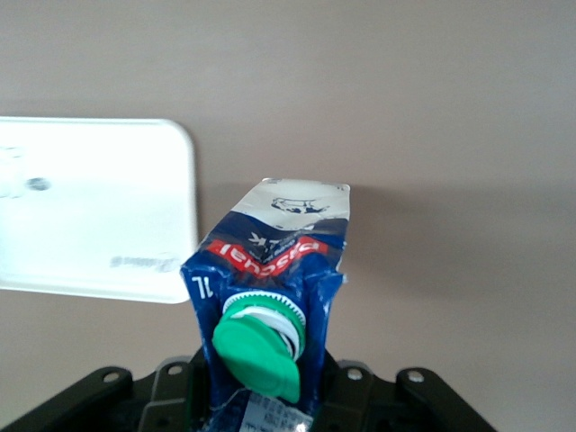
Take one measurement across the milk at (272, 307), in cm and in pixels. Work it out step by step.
Physical size ≈ 4.3 cm
Endpoints: (192, 300), (328, 312)
Size in pixels = √((328 - 192)² + (312 - 300)²) = 137 px
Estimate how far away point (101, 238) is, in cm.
41.9
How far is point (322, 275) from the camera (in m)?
0.109
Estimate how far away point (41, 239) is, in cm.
43.4
